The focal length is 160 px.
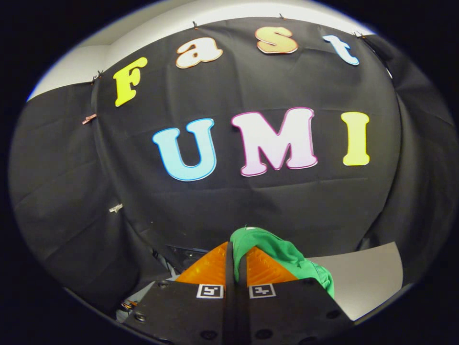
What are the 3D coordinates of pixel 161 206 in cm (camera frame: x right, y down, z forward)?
(-43.6, 24.1, 91.2)

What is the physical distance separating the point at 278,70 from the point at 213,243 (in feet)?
3.90

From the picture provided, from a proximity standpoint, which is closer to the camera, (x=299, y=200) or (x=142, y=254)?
(x=299, y=200)

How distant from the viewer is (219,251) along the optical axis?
0.12 m

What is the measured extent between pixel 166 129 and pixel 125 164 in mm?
415

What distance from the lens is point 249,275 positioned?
83 mm

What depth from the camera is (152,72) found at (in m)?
0.66

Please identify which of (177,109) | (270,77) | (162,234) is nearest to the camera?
(270,77)

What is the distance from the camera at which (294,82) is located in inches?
22.56

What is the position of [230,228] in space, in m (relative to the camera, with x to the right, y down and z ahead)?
(0.004, 0.372, 0.864)

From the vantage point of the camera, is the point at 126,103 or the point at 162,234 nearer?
the point at 126,103

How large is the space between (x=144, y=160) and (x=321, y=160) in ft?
3.15

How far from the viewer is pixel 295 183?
28.51 inches

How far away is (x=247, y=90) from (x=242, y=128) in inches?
8.35

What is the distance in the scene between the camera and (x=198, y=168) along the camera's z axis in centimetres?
79.0

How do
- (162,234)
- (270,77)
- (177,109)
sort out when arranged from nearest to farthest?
1. (270,77)
2. (177,109)
3. (162,234)

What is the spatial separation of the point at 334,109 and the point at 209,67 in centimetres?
65.1

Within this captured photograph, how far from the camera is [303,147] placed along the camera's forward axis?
0.67 meters

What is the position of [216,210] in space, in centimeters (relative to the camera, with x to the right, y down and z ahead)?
(-7.7, 24.1, 84.5)

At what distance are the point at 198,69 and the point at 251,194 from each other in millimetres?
792

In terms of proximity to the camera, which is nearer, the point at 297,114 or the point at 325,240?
the point at 297,114

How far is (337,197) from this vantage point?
0.69m

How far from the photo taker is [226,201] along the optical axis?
2.683 feet
